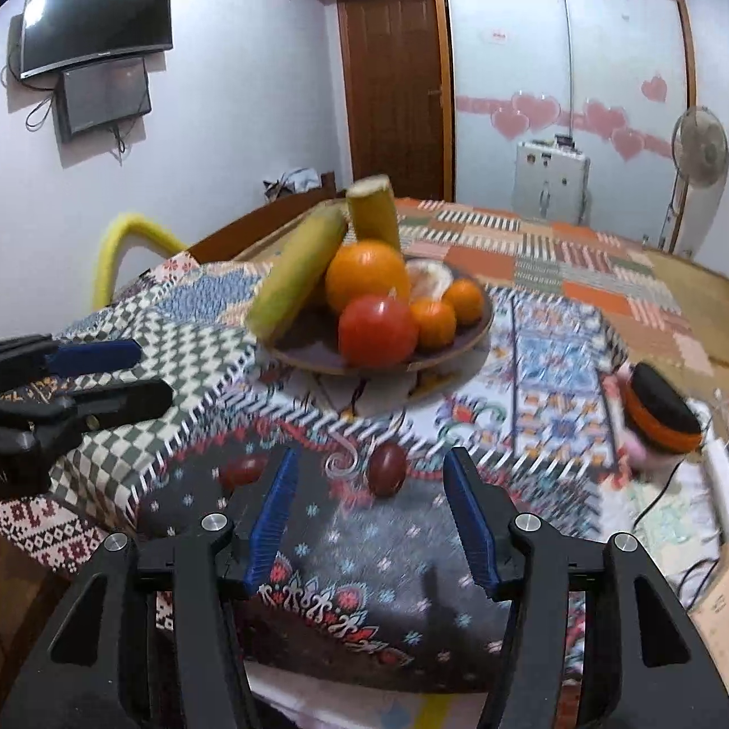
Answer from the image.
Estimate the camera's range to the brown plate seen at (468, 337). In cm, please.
23.1 cm.
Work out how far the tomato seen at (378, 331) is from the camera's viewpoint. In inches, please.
7.6 in.
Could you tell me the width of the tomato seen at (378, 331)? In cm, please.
4.8 cm.
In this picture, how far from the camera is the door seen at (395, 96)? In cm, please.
202.5 cm.
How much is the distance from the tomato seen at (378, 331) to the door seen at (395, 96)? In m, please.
2.783 m.
